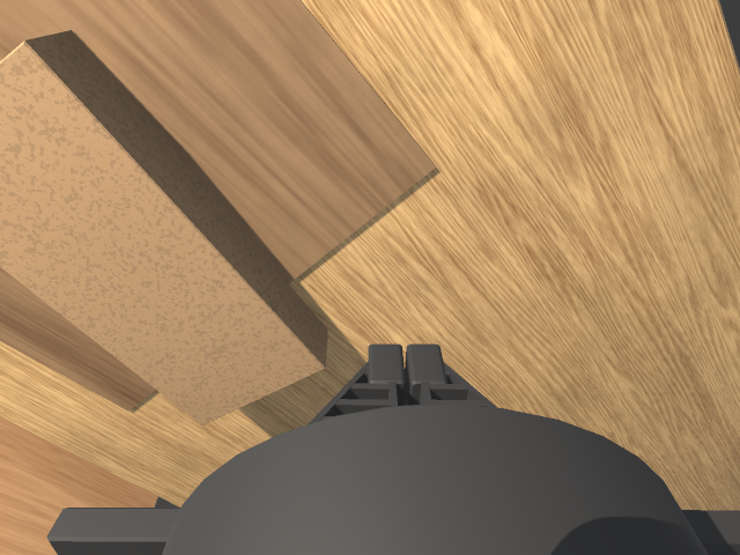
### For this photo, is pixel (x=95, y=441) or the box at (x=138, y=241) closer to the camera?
The box at (x=138, y=241)

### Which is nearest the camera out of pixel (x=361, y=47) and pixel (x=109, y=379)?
Pixel (x=361, y=47)

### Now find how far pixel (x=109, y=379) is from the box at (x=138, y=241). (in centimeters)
Roughly 16.4cm

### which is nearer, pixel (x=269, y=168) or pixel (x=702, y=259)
Pixel (x=269, y=168)

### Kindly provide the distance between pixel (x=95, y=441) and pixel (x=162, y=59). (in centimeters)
Roughly 32.3cm

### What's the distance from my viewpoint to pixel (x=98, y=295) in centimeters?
Roughly 25.6cm

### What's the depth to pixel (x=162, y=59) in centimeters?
Roughly 22.6cm

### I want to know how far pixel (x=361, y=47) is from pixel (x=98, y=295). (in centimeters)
Roughly 19.5cm

